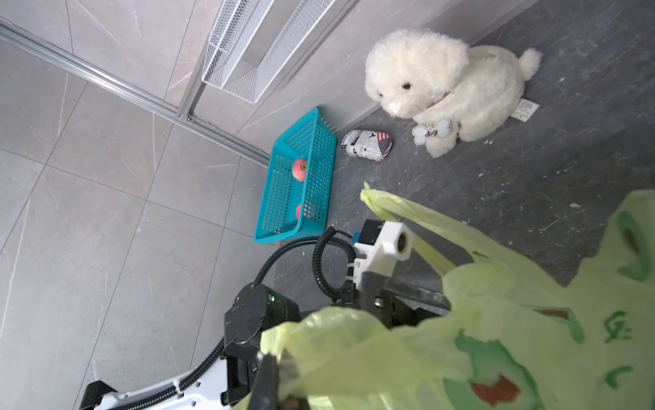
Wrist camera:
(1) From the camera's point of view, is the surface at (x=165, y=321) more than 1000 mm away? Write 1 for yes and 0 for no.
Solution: 0
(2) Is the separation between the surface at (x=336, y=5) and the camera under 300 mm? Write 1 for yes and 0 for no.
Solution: 0
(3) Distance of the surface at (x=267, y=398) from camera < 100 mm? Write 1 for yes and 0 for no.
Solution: 1
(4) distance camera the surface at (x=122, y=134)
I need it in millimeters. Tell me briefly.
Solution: The camera is 755 mm from the surface at (x=122, y=134).
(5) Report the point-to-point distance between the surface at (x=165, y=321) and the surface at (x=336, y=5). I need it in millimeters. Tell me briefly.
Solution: About 827 mm apart.
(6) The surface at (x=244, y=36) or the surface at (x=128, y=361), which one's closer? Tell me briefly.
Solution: The surface at (x=244, y=36) is nearer.
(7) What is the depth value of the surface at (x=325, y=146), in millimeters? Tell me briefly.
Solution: I'd estimate 798 mm.
